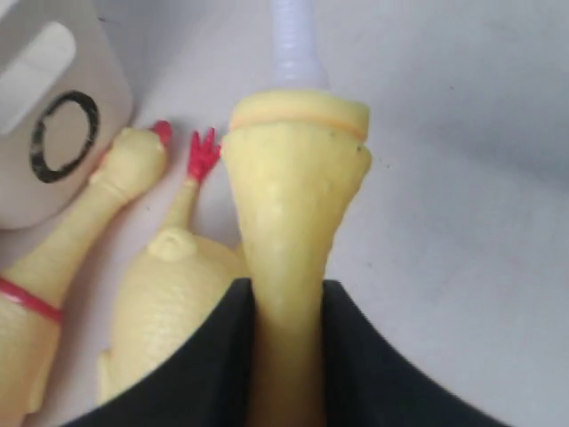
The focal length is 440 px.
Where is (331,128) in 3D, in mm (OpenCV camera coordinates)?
(12, -16, 106)

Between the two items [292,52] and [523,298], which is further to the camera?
[523,298]

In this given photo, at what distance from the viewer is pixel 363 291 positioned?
0.978 feet

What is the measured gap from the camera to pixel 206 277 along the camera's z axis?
236 mm

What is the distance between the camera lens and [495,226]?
31.1 cm

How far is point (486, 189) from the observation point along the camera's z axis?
1.068 ft

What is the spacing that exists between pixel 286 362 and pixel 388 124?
11.42 inches

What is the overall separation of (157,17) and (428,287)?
13.67 inches

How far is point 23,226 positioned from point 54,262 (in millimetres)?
73

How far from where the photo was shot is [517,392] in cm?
26.4

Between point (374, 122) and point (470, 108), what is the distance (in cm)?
7.9

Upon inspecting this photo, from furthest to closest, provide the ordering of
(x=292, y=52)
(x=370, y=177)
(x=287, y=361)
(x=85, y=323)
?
(x=370, y=177) → (x=85, y=323) → (x=292, y=52) → (x=287, y=361)

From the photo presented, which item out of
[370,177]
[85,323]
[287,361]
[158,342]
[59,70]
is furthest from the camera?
[370,177]

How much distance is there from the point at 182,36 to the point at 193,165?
0.149m

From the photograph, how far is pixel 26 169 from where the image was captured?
28.2 cm

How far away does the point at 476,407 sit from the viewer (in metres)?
0.263

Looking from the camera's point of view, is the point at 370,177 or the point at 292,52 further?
the point at 370,177

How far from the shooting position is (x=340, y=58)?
0.393 meters

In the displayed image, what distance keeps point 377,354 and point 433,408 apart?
0.017 m

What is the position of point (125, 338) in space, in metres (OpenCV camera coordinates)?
(-0.083, 0.076, 0.232)

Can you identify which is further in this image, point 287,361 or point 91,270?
point 91,270

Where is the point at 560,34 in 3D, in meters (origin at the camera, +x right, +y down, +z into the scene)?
(0.246, -0.141, 0.392)

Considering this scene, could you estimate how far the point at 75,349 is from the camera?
0.294 m
